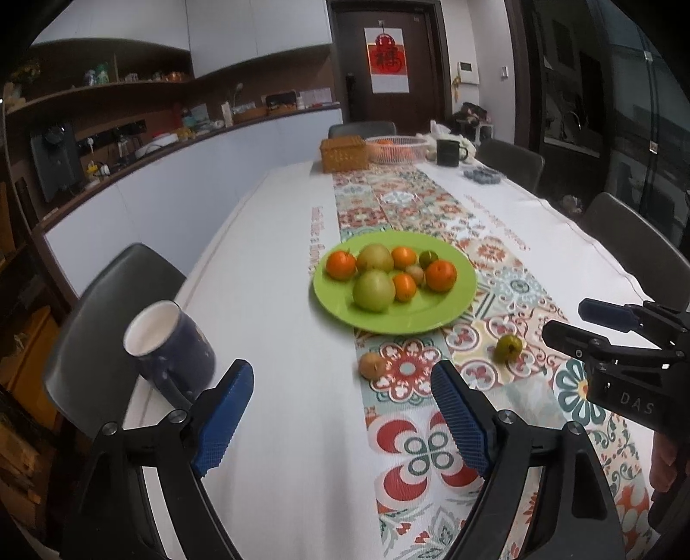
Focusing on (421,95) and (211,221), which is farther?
(421,95)

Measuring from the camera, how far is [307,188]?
74.3cm

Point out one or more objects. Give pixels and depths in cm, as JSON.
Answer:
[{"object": "small brown fruit", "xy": [372, 365], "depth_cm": 24.0}, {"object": "small green fruit", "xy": [508, 348], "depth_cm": 22.9}, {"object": "dark blue mug", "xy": [170, 346], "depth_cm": 21.1}, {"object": "green plate", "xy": [448, 312], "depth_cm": 28.4}]

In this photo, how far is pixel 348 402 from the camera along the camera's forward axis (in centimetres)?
23.7

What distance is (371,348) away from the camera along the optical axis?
0.931 ft

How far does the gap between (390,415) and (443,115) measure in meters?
2.483

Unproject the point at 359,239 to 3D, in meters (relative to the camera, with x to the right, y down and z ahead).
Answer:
(0.028, -0.087, 0.425)

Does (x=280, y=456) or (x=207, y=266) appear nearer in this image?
(x=280, y=456)

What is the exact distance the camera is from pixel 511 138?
143.6cm

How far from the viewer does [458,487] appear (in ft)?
0.516

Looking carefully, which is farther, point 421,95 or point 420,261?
point 421,95

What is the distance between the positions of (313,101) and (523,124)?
1598 millimetres

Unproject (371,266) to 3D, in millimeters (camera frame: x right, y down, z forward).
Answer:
(38, -34, 335)

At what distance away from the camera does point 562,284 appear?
0.312m

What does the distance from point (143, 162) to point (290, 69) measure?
4.751 ft

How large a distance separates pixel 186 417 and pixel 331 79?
2.293m

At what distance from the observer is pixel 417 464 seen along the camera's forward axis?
18.2 cm

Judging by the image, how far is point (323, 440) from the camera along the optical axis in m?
0.209
